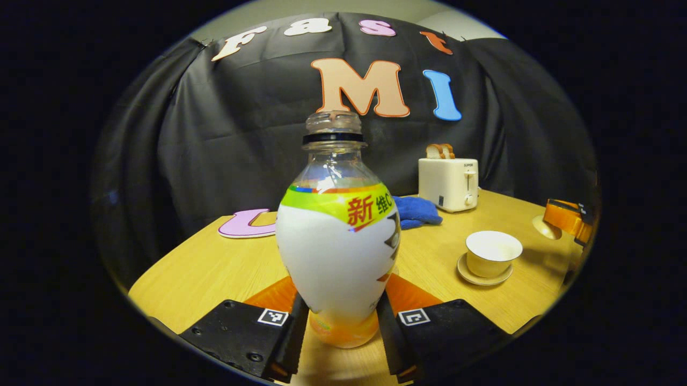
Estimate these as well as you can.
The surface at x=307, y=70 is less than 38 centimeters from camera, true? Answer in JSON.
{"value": false}

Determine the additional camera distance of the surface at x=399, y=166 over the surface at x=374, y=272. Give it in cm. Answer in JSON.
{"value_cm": 65.7}

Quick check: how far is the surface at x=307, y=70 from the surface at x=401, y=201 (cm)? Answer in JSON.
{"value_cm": 74.4}

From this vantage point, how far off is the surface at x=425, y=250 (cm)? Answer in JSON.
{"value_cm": 29.0}

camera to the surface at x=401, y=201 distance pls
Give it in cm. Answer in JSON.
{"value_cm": 53.6}

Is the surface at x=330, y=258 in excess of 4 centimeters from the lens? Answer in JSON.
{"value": true}

